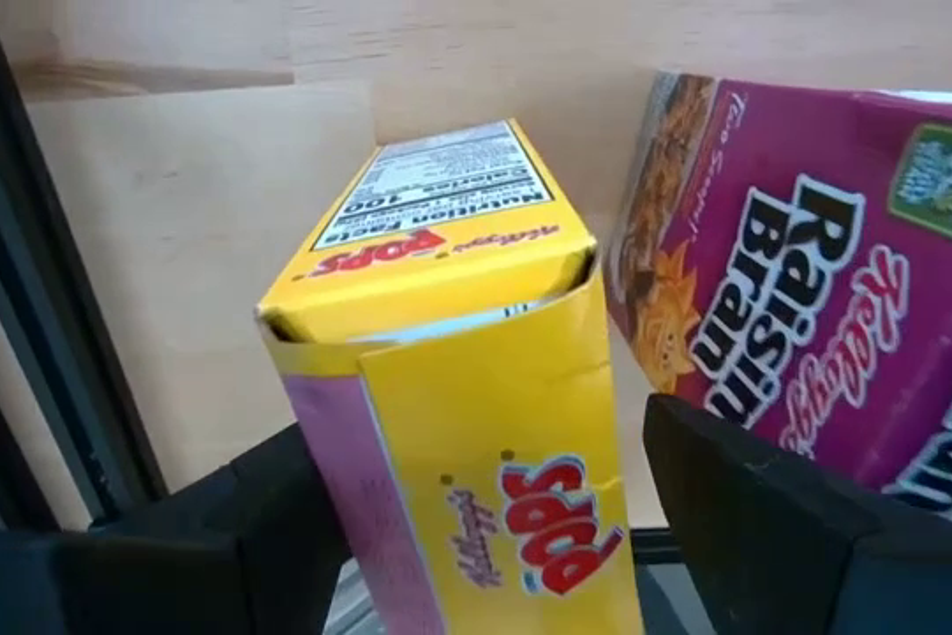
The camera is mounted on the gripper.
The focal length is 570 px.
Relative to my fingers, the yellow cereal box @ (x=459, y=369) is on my left.
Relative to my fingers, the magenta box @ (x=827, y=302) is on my right.
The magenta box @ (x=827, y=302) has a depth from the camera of 3.5 in.
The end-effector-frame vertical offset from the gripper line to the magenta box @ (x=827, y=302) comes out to 1.1 in up.
